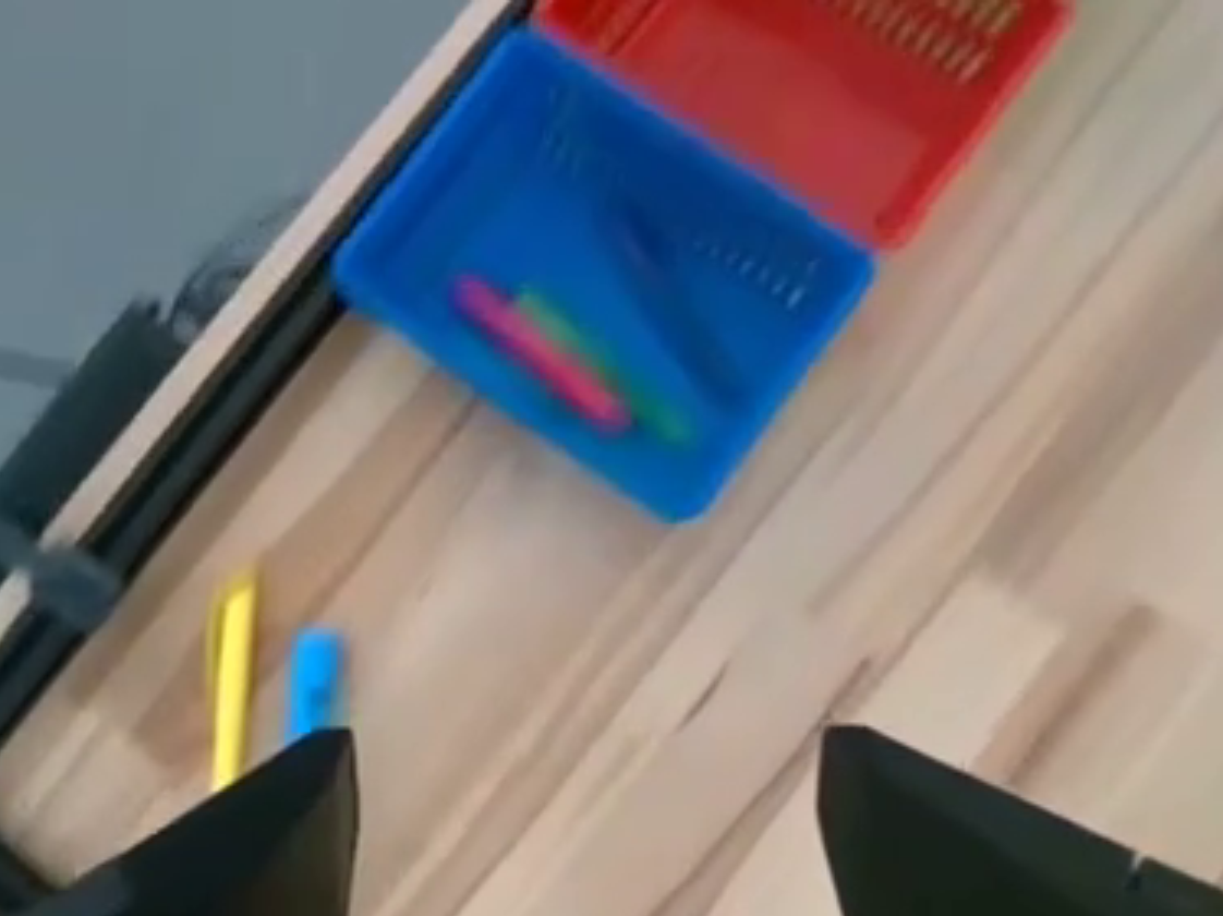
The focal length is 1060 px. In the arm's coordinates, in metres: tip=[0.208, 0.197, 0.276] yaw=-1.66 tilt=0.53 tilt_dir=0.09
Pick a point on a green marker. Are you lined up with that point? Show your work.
Green marker: pixel (606, 371)
Where the gripper would land: (615, 780)
Offset right in the picture ≈ 0.000 m
Offset up in the picture ≈ 0.156 m
Picture right, in the arm's axes = (cos(yaw), sin(yaw)) = (cos(-1.66), sin(-1.66)) = (-0.089, -0.996)
Picture up, in the arm's axes = (-sin(yaw), cos(yaw)) = (0.996, -0.089)
Move = offset right × picture right + offset up × picture up = 0.000 × (-0.089, -0.996) + 0.156 × (0.996, -0.089) = (0.155, -0.014) m
Target = tip + move = (0.208, 0.197) + (0.155, -0.014) = (0.363, 0.183) m
Length of the move = √(0.155² + (-0.014)²) = 0.156 m
Lined up (within 0.02 m)? 0.156 ≥ 0.02, so no
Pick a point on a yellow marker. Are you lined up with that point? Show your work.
Yellow marker: pixel (233, 672)
Where the gripper would land: (615, 780)
Offset right in the picture ≈ -0.143 m
Offset up in the picture ≈ 0.041 m
Picture right, in the arm's axes = (cos(yaw), sin(yaw)) = (cos(-1.66), sin(-1.66)) = (-0.089, -0.996)
Picture up, in the arm's axes = (-sin(yaw), cos(yaw)) = (0.996, -0.089)
Move = offset right × picture right + offset up × picture up = -0.143 × (-0.089, -0.996) + 0.041 × (0.996, -0.089) = (0.054, 0.139) m
Target = tip + move = (0.208, 0.197) + (0.054, 0.139) = (0.262, 0.336) m
Length of the move = √(0.054² + 0.139²) = 0.149 m
Lined up (within 0.02 m)? 0.149 ≥ 0.02, so no
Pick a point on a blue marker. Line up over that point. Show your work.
Blue marker: pixel (312, 682)
Where the gripper would land: (615, 780)
Offset right in the picture ≈ -0.114 m
Offset up in the picture ≈ 0.037 m
Picture right, in the arm's axes = (cos(yaw), sin(yaw)) = (cos(-1.66), sin(-1.66)) = (-0.089, -0.996)
Picture up, in the arm's axes = (-sin(yaw), cos(yaw)) = (0.996, -0.089)
Move = offset right × picture right + offset up × picture up = -0.114 × (-0.089, -0.996) + 0.037 × (0.996, -0.089) = (0.047, 0.110) m
Target = tip + move = (0.208, 0.197) + (0.047, 0.110) = (0.255, 0.307) m
Length of the move = √(0.047² + 0.110²) = 0.120 m
Lined up before moving (within 0.02 m)? 0.120 ≥ 0.02, so no
